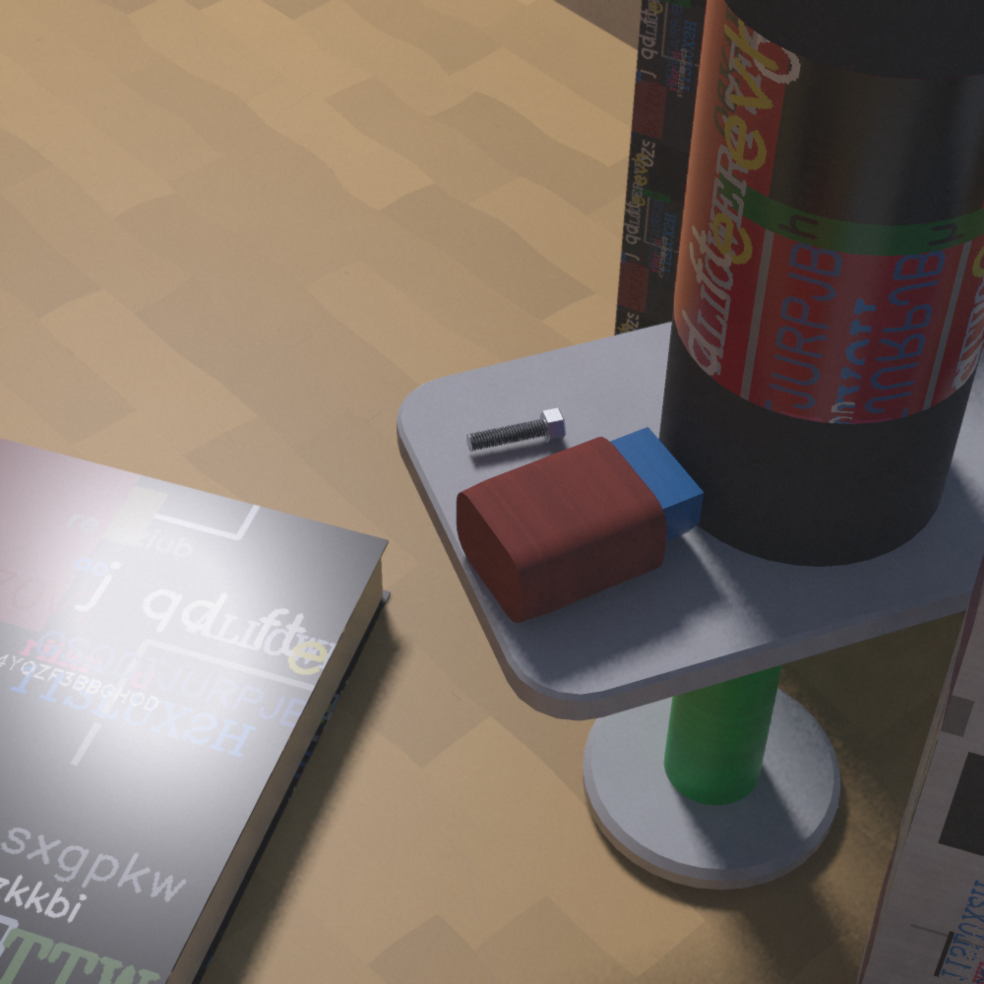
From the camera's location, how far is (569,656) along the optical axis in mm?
362

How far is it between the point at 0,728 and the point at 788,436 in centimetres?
22.0

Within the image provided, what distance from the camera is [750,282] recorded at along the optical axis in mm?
335

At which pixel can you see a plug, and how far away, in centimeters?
(576, 522), 36.0 centimeters

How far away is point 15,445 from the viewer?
1.753 feet

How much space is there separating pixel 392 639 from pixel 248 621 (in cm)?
4.5

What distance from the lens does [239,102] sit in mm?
687

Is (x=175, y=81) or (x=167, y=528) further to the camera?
(x=175, y=81)

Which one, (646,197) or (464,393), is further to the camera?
(646,197)

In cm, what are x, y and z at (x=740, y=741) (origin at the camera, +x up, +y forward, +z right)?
(-6.0, 45.3, 5.9)

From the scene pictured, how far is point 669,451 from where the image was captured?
386 millimetres

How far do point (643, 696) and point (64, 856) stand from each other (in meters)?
0.159

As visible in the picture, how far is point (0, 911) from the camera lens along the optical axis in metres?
0.432

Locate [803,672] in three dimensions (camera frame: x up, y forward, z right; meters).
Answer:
(-0.049, 0.511, 0.084)

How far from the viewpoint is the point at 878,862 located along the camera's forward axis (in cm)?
47.1

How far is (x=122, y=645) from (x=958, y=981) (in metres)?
0.221

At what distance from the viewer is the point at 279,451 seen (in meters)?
0.566

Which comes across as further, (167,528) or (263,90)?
(263,90)
